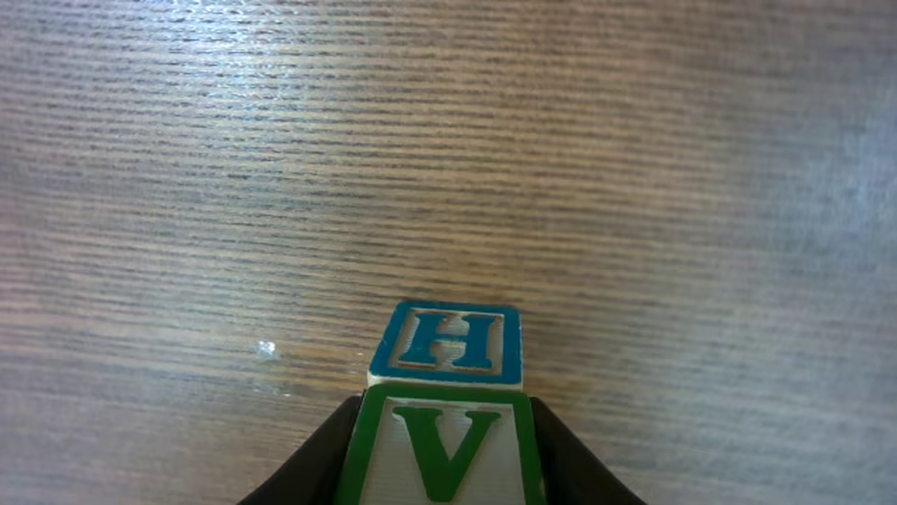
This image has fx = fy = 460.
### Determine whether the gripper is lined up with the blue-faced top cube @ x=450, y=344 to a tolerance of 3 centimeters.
yes

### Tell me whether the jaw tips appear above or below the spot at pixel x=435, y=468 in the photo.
In the photo, the jaw tips are above the spot at pixel x=435, y=468.

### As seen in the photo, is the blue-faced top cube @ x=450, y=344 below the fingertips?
No.

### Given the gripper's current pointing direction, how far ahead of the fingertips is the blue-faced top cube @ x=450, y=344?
Something like 6 millimeters.

